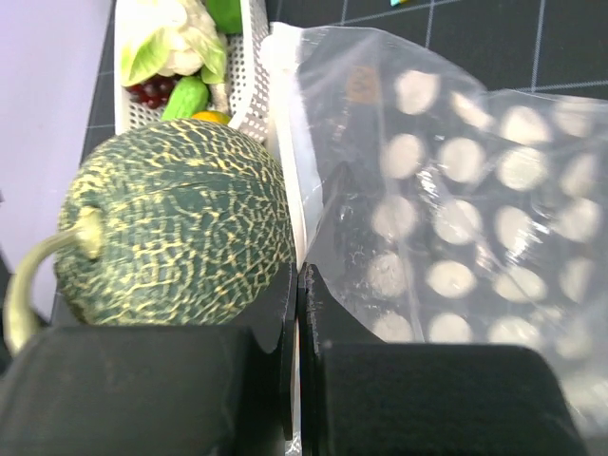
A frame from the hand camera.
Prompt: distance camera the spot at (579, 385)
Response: 29.2 cm

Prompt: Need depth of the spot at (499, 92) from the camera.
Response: 35.6 cm

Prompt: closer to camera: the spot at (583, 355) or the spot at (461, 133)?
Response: the spot at (583, 355)

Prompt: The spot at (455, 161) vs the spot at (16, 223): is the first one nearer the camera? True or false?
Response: true

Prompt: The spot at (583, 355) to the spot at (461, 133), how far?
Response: 21.7 cm

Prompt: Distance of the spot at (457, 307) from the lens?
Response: 33.7 cm

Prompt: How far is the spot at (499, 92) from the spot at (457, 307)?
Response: 21.0 cm

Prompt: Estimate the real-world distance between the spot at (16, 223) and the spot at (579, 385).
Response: 85.1 cm

